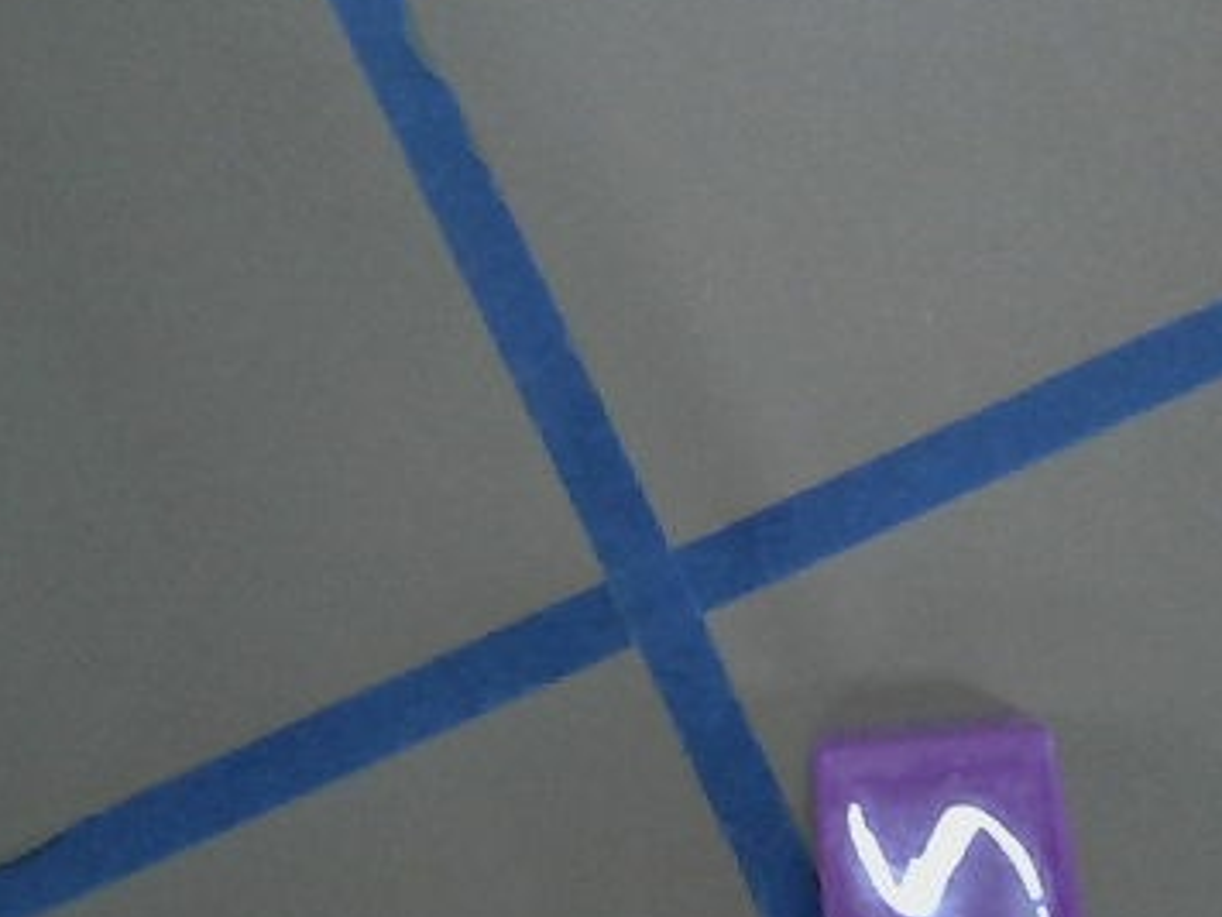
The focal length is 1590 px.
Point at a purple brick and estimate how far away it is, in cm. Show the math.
Position in the image: (949, 874)
Opposite edges: (822, 887), (1075, 862)
Size in pixels = √((1075 − 822)² + (887 − 862)²) = 254 px
Real size ≈ 3.1 cm
Distance from the camera = focal length × real size / size in pixels = 1590 × 3.1 / 254 = 19.4 cm
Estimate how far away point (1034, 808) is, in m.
0.20
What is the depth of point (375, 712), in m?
0.22
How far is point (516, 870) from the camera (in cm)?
22.3
